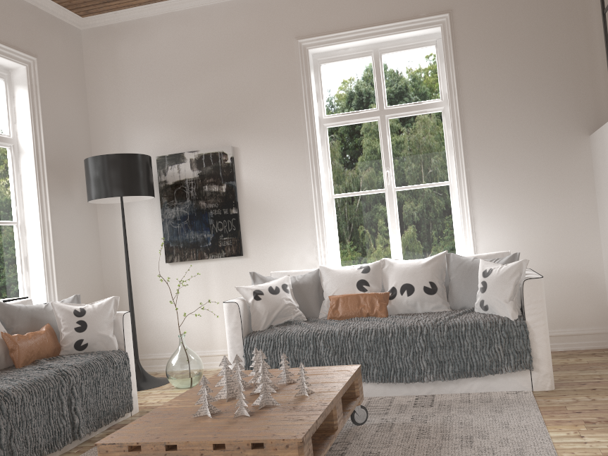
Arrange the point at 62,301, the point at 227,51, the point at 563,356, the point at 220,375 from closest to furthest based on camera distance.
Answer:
1. the point at 220,375
2. the point at 62,301
3. the point at 563,356
4. the point at 227,51

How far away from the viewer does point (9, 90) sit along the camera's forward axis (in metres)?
4.84

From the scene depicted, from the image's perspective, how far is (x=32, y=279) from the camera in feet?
15.8

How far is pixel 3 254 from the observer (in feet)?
15.3

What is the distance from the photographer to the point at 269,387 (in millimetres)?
2560

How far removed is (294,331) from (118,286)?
2.21 metres

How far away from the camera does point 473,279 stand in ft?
12.9

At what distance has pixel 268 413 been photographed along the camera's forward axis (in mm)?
2436

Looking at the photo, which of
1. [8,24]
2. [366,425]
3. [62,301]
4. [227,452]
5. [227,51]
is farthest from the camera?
[227,51]

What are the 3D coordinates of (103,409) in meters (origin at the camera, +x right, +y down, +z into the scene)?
(-1.13, 1.03, 3.56)

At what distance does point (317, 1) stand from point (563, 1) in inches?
73.2

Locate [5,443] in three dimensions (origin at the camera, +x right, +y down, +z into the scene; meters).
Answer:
(-1.33, 0.96, 2.81)

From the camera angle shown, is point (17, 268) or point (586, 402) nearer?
point (586, 402)

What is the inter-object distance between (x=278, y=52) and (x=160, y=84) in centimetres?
106

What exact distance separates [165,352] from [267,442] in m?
3.41

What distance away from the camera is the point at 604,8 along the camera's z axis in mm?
4175

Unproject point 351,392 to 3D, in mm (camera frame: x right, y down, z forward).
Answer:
(238, 818, 3090)

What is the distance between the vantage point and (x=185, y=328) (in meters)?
5.28

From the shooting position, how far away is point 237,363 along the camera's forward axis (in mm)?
2934

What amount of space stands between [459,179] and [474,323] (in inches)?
59.0

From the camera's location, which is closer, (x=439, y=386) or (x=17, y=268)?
(x=439, y=386)

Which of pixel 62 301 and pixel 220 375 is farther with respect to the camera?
pixel 62 301

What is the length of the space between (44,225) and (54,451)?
2.20 metres
